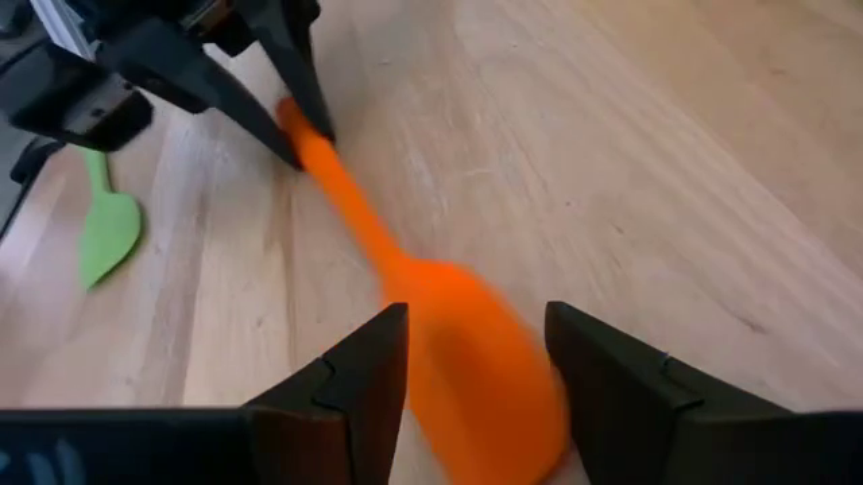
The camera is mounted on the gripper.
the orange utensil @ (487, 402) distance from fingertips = 2.0 centimeters
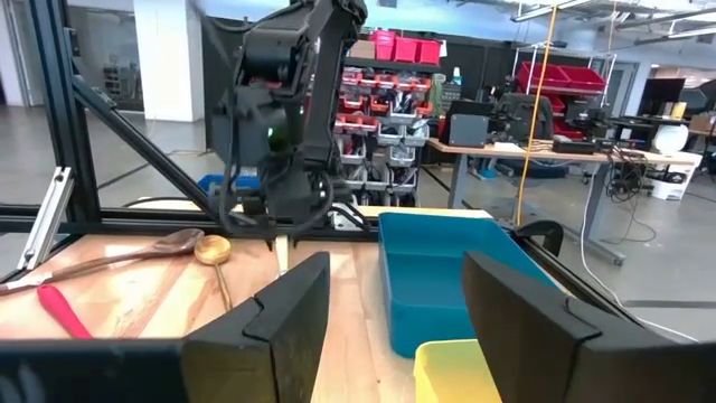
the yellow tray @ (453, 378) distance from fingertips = 23.6 centimeters
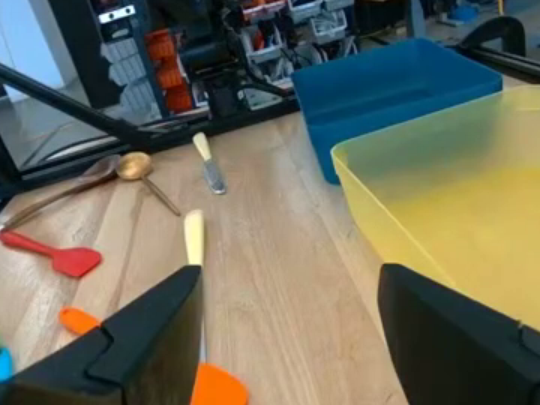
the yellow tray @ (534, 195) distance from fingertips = 35.2 centimeters
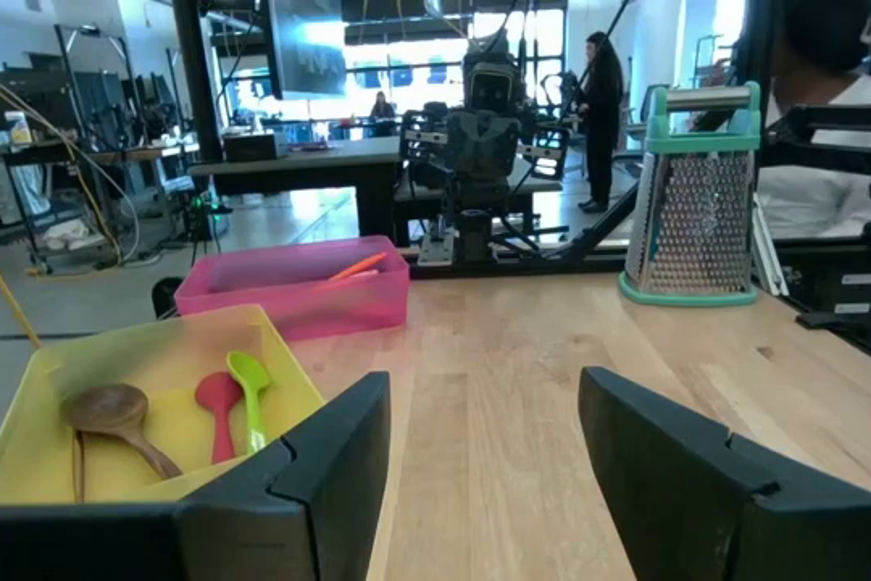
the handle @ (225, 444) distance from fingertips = 35.2 centimeters
